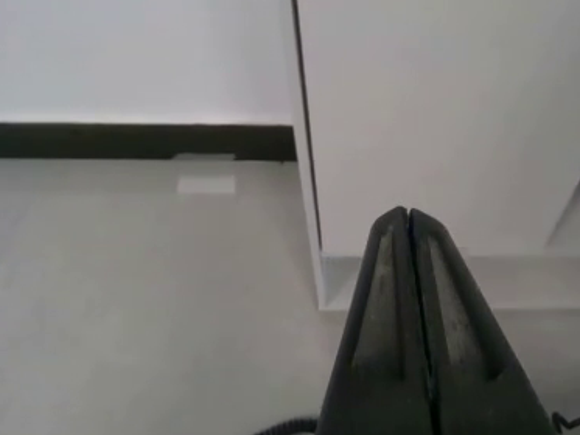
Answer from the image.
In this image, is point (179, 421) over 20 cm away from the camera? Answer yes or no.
Yes.
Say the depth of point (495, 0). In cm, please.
26.6 cm or so.
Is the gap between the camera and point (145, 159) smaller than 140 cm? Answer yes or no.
Yes.
